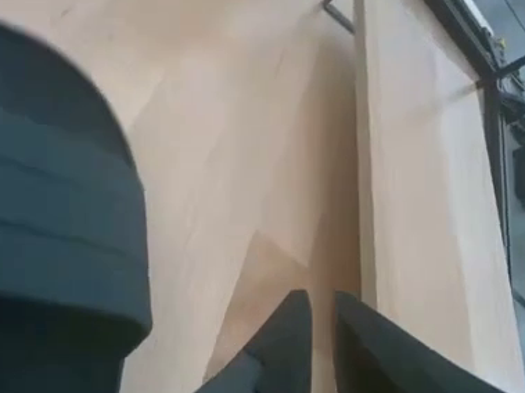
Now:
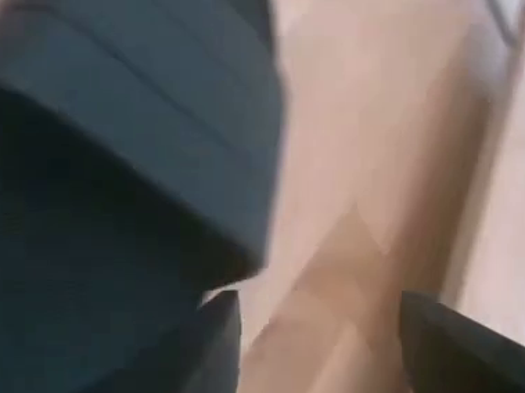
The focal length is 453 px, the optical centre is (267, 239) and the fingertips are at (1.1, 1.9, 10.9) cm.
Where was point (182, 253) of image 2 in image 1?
[78, 338]
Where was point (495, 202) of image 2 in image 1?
[386, 188]
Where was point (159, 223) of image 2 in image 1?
[45, 321]
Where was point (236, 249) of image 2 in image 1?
[128, 324]
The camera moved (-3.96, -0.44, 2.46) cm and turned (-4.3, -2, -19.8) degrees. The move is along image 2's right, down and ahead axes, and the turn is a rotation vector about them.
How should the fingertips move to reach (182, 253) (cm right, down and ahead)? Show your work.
Same point in image 1: (78, 338)
Lens distortion: small
Corrected for the turn = (78, 338) rotated by (4.3, 2, 19.8) degrees = (81, 237)
Parallax in x = 81 − 182 = -101 px
Pixels from centre = 81 − 267 = -186 px
Depth = (focal length × move right − pixels from centre × move ahead) / parallax = (453 × (-3.96) − (-186) × 2.46) / (-101) = (-1793.88 − (-457.56)) / (-101) = -1336.32 / (-101) = 13.2 cm
Right of the camera = (x − centre x) × depth / focal length = (182 − 267) × 13.2 / 453 = -2.5 cm
Down from the camera = (y − centre y) × depth / focal length = (253 − 239) × 13.2 / 453 = 0.4 cm
From the fingertips = (right, down, depth) − fingertips = (-2.5, 0.4, 13.2) − (1.1, 1.9, 10.9) = (-3.6, -1.5, 2.3) cm
Between the fingers? no
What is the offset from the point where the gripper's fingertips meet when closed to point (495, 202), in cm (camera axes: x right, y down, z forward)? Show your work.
Same point in image 1: (386, 188)
Lens distortion: small
Corrected for the turn = (386, 188) rotated by (4.3, 2, 19.8) degrees = (420, 200)
Parallax in x = 420 − 495 = -75 px
Pixels from centre = 420 − 267 = 153 px
Depth = (focal length × move right − pixels from centre × move ahead) / parallax = (453 × (-3.96) − 153 × 2.46) / (-75) = (-1793.88 − 376.38) / (-75) = -2170.26 / (-75) = 28.9 cm
Right of the camera = (x − centre x) × depth / focal length = (495 − 267) × 28.9 / 453 = 14.5 cm
Down from the camera = (y − centre y) × depth / focal length = (202 − 239) × 28.9 / 453 = -2.4 cm
From the fingertips = (right, down, depth) − fingertips = (14.5, -2.4, 28.9) − (1.1, 1.9, 10.9) = (13.4, -4.3, 18.0) cm
Between the fingers? no
